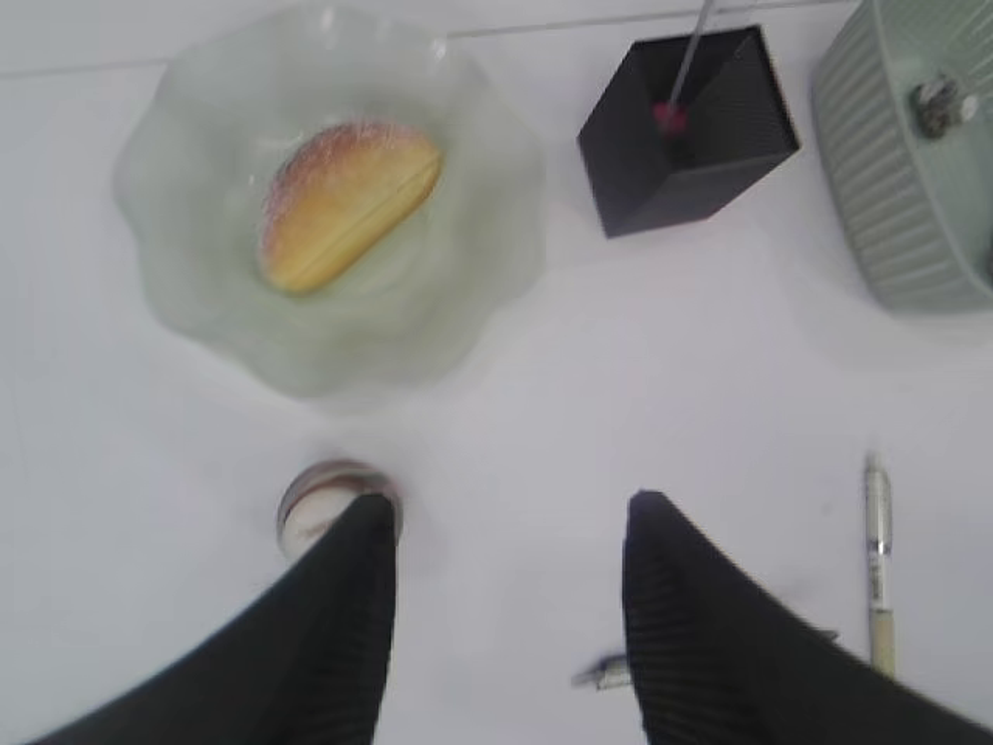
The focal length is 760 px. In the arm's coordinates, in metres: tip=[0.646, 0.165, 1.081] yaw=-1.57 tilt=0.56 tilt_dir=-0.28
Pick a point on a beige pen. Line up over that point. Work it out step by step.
Beige pen: pixel (877, 481)
Where the gripper would land: (407, 498)
Offset right in the picture ≈ 0.283 m
Offset up in the picture ≈ 0.012 m
Picture right, in the arm's axes = (cos(yaw), sin(yaw)) = (cos(-1.57), sin(-1.57)) = (0.001, -1.000)
Picture up, in the arm's axes = (-sin(yaw), cos(yaw)) = (1.000, 0.001)
Move = offset right × picture right + offset up × picture up = 0.283 × (0.001, -1.000) + 0.012 × (1.000, 0.001) = (0.012, -0.283) m
Target = tip + move = (0.646, 0.165) + (0.012, -0.283) = (0.658, -0.118) m
Length of the move = √(0.012² + (-0.283)²) = 0.283 m
Lined up before moving (within 0.02 m)? 0.283 ≥ 0.02, so no
